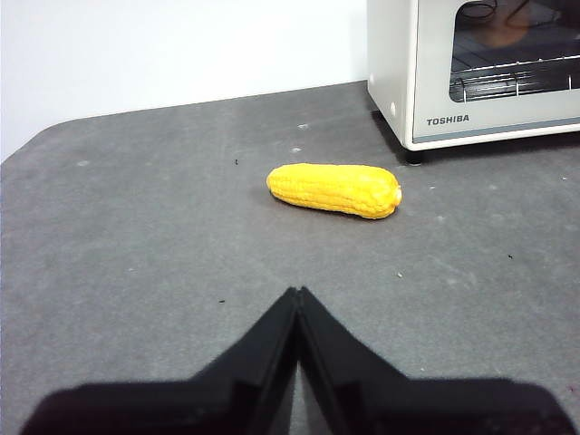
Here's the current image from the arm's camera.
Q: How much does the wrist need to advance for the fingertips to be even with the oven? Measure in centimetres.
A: 29.7
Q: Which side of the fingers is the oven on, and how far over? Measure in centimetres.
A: right by 17.4
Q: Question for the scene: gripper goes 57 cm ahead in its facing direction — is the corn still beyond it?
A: no
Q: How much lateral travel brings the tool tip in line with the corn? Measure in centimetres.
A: right by 3.2
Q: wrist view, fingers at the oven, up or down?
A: up
